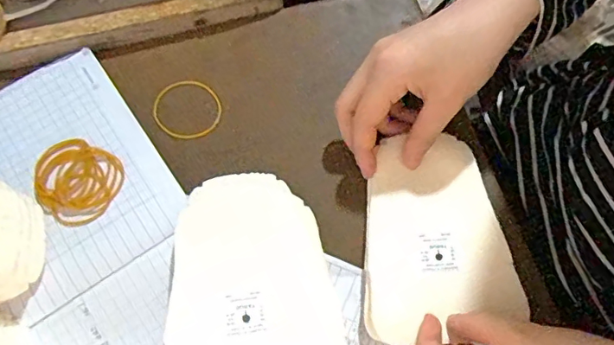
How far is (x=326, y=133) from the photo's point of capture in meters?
0.375

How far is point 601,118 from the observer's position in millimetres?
369

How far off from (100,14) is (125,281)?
0.704 feet

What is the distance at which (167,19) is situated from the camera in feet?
1.322

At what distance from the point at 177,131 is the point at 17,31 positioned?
0.149 m

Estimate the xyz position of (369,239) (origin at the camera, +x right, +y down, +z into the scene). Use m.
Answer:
(0.043, 0.046, 0.338)

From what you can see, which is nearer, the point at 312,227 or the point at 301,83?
the point at 312,227

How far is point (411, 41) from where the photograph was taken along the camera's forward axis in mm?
319

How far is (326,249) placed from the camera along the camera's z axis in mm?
344

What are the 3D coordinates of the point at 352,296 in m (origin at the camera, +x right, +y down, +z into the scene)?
(0.031, 0.083, 0.333)

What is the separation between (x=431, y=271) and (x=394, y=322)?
43 mm

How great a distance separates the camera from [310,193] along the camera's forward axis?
1.175 feet

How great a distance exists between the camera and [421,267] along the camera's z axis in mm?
330

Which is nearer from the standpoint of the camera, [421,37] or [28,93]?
[421,37]

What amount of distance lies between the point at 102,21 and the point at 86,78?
0.162 ft

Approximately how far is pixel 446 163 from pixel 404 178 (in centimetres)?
3.2

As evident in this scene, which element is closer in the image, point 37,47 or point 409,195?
point 409,195

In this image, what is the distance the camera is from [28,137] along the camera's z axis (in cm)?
37.5

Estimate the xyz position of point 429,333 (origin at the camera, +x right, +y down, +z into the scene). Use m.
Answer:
(0.074, 0.098, 0.299)

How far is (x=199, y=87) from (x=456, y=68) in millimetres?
196

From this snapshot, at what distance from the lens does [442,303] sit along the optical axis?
1.040 feet
